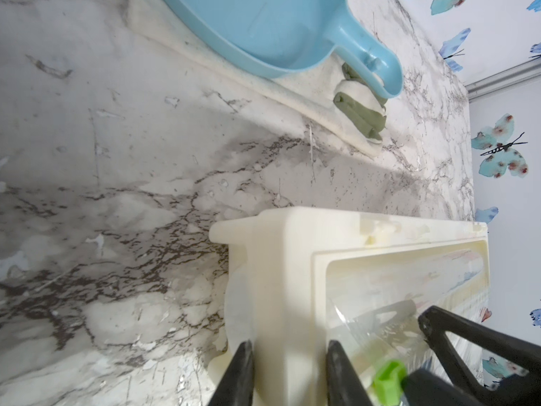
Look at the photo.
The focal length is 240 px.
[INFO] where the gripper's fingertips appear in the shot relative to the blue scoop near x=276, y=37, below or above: Below
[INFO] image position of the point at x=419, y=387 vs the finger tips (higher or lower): Lower
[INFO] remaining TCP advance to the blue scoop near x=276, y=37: 0.14 m
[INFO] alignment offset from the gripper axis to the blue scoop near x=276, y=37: Left 0.00 m, then up 0.12 m
